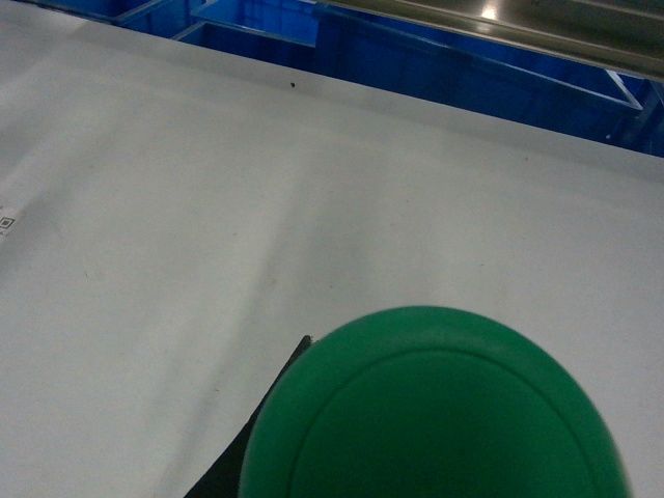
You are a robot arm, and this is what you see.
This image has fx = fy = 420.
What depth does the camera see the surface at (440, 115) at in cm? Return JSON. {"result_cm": 35.9}
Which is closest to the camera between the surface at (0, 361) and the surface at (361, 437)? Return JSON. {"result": "surface at (361, 437)"}
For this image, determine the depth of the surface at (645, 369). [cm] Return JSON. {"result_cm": 24.7}
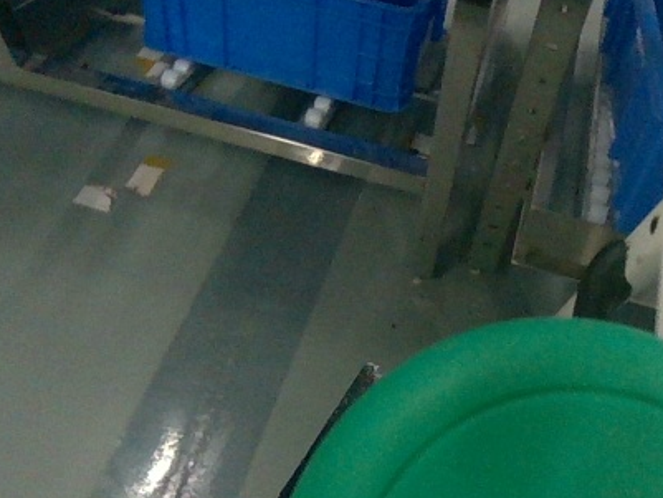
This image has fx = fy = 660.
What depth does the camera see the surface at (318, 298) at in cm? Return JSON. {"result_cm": 111.7}
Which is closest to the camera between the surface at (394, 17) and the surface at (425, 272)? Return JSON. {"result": "surface at (394, 17)"}
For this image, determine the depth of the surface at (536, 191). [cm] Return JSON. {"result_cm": 78.1}
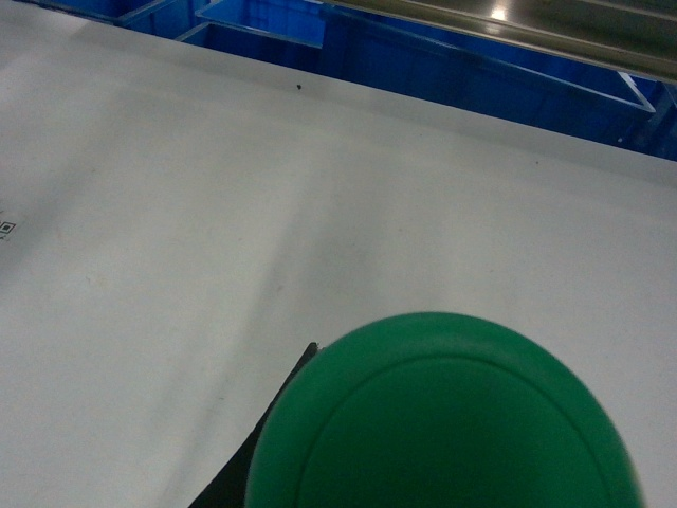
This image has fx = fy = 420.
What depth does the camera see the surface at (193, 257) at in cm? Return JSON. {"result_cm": 25.6}
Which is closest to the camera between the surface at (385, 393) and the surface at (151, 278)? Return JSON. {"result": "surface at (385, 393)"}
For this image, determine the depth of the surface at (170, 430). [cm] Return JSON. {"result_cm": 20.0}
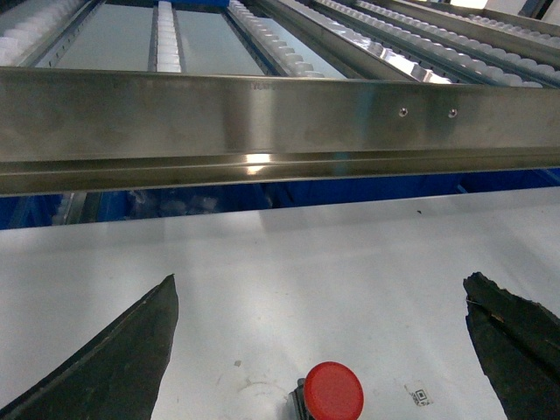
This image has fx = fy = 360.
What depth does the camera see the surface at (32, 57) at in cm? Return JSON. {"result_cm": 37.1}
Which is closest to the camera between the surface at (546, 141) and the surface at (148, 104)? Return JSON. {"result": "surface at (148, 104)"}
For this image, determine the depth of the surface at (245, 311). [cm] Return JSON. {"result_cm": 32.5}
